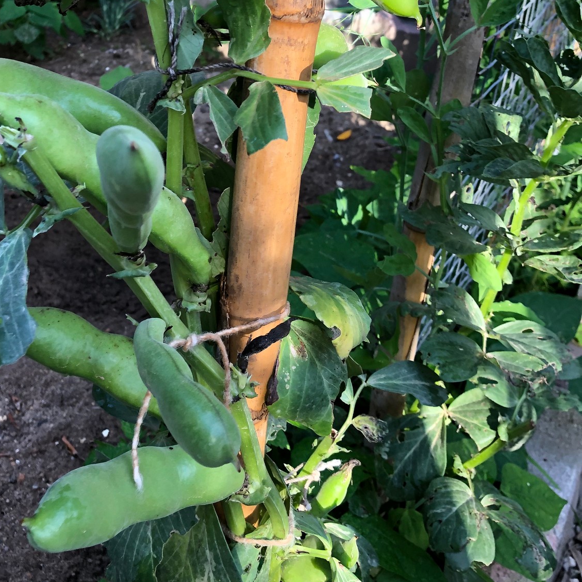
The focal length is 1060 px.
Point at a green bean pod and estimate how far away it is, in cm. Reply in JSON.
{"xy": [4, 79], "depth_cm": 47.9}
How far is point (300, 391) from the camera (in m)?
0.59
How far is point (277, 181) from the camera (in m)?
0.52
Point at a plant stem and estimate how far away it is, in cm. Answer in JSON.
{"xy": [121, 264], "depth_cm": 48.4}
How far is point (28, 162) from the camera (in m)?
0.45
